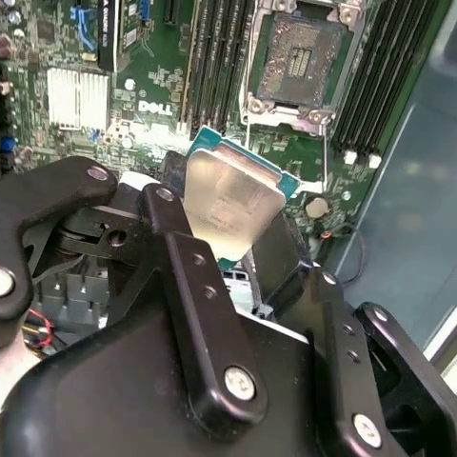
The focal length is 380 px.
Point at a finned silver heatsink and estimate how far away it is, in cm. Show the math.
Position in the image: (80, 95)
Edges: (48, 99), (108, 99)
Size in pixels = 108 - 48 = 60 px
Real size ~ 4.5 cm
Distance from the camera = focal length * real size / size in pixels = 380 * 4.5 / 60 = 28.5 cm
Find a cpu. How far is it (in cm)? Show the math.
Position in the image: (228, 200)
Edges: (185, 173), (268, 225)
Size in pixels = sqrt((268 - 185)**2 + (225 - 173)**2) = 98 px
Real size ~ 4.0 cm
Distance from the camera = focal length * real size / size in pixels = 380 * 4.0 / 98 = 15.5 cm
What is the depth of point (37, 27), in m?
0.264
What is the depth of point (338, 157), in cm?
31.4
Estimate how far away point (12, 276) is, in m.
0.063
